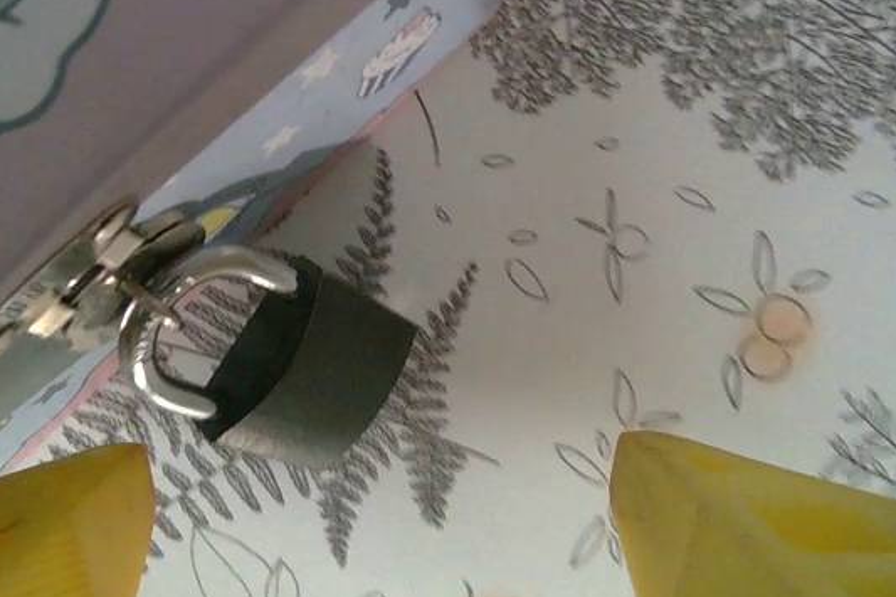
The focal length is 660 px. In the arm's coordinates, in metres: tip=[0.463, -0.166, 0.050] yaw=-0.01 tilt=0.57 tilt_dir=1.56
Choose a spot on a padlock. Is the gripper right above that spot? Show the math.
Padlock: pixel (305, 362)
Spot straight below the gripper: (380, 430)
Error right in the image ~ -0.011 m
Error up in the image ~ 0.016 m
Image right, in the arm's axes = (cos(yaw), sin(yaw)) = (cos(-0.01), sin(-0.01)) = (1.000, -0.010)
Image up, in the arm's axes = (-sin(yaw), cos(yaw)) = (0.010, 1.000)
Move = error right * image right + error up * image up = -0.011 * (1.000, -0.010) + 0.016 * (0.010, 1.000) = (-0.011, 0.016) m
Target = tip + move = (0.463, -0.166) + (-0.011, 0.016) = (0.452, -0.150) m
Length of the move = sqrt((-0.011)**2 + 0.016**2) = 0.019 m
Lined up (within 0.02 m)? 0.019 < 0.02, so yes
